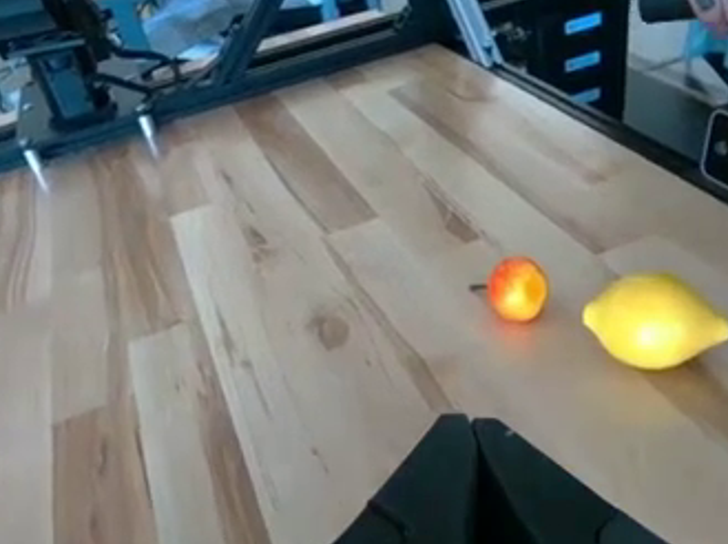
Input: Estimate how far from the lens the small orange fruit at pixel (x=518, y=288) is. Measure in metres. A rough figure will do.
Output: 0.37
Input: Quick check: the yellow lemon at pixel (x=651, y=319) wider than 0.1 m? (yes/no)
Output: no
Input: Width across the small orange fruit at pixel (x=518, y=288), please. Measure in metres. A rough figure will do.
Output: 0.03
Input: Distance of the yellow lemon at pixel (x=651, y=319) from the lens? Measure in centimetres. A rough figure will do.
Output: 32
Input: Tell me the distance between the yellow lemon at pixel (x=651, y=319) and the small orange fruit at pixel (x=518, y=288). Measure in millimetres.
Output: 73
